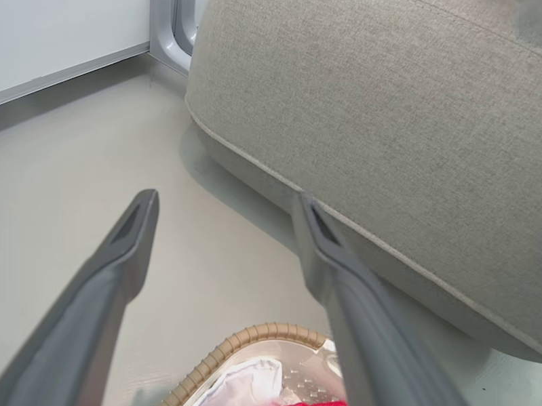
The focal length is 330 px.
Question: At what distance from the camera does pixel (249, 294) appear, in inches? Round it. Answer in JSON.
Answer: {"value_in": 17}

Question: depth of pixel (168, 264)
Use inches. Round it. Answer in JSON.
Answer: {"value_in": 16}

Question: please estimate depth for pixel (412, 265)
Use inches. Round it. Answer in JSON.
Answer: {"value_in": 15}

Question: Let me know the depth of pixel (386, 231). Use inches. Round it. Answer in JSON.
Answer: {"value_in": 15}

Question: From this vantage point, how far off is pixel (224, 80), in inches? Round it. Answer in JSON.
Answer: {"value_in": 14}

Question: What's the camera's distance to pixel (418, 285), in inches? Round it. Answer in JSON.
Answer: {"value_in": 16}

